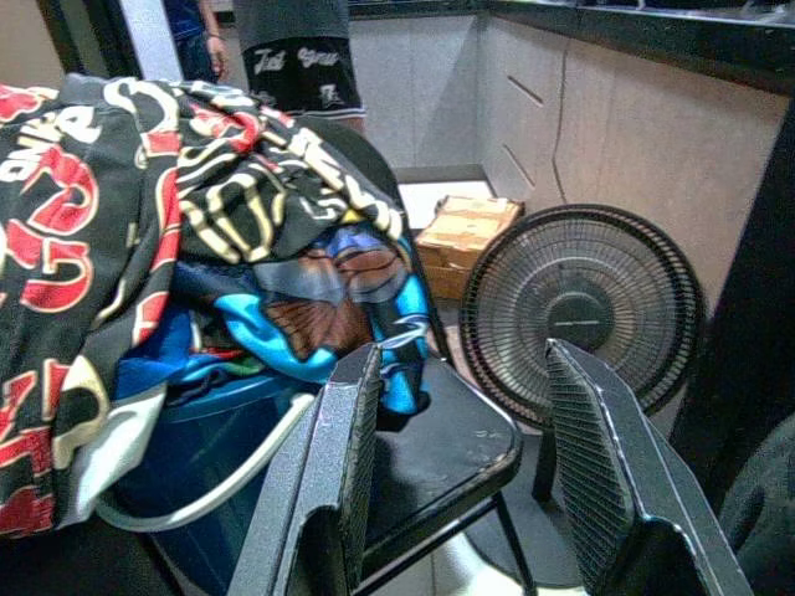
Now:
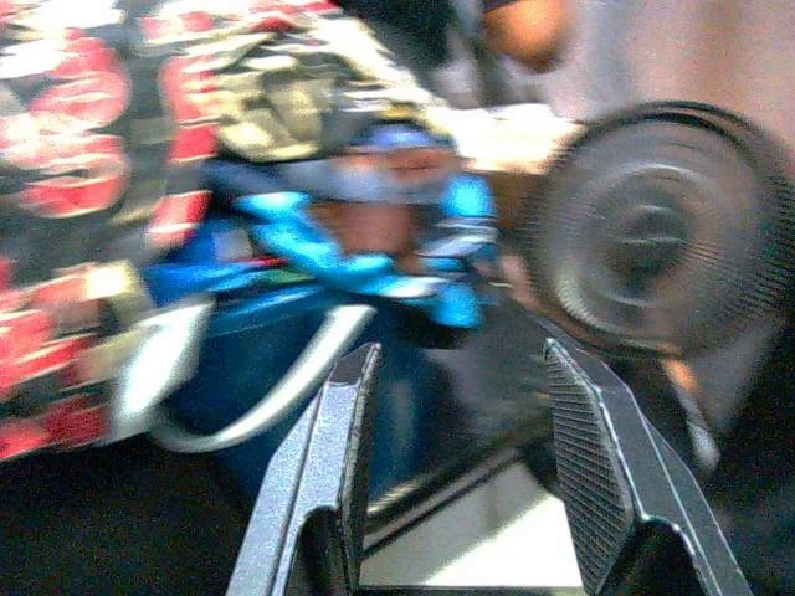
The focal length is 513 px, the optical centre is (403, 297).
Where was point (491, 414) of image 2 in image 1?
[439, 486]
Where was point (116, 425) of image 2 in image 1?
[73, 510]
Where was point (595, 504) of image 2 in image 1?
on the gripper
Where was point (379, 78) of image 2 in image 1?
[333, 189]
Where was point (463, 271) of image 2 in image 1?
[406, 363]
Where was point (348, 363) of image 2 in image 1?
on the gripper
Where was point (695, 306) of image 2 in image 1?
hidden
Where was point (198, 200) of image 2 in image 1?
[168, 297]
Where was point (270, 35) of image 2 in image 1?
[238, 153]
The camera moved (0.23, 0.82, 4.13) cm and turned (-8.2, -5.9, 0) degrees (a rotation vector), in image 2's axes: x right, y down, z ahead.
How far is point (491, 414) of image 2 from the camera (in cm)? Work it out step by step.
Same point in image 1: (439, 486)
Lens distortion: small
Without the rotation = (439, 486) rotated by (8.2, 5.9, 0) degrees = (490, 408)
Disparity in y = 408 - 414 = -6 px, too small to triangulate
Estimated depth ~ 56.2 cm
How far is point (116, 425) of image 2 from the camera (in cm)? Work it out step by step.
Same point in image 1: (73, 510)
Lens distortion: small
Without the rotation = (73, 510) rotated by (8.2, 5.9, 0) degrees = (156, 419)
Disparity in x = 156 - 116 = 40 px
Pixels from centre = 156 - 403 = -247 px
Depth = (focal length * move right - pixels from centre * move ahead) / disparity = (513 * 0.23 - (-247) * 4.13) / 40 = (117.99 - (-1020.11)) / 40 = 1138.1 / 40 = 28.5 cm
